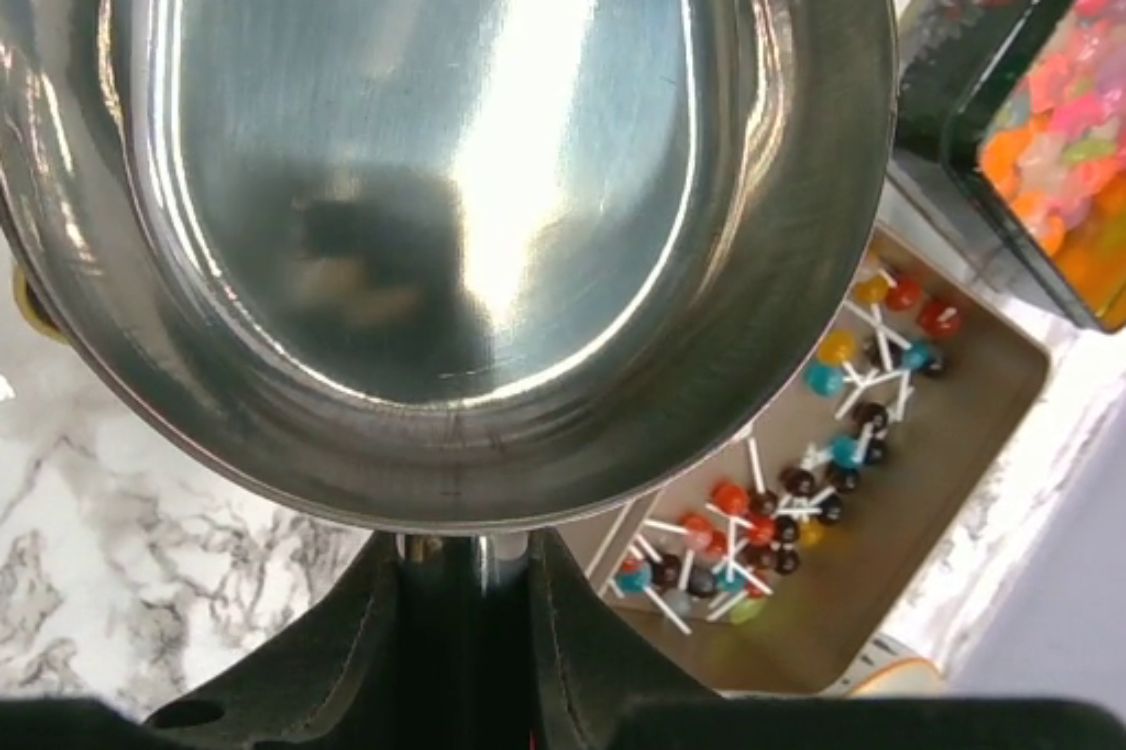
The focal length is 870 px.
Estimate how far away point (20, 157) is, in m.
0.11
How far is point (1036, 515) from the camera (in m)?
0.56
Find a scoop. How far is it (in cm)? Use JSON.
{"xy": [445, 210], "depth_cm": 13.3}
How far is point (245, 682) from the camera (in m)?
0.08
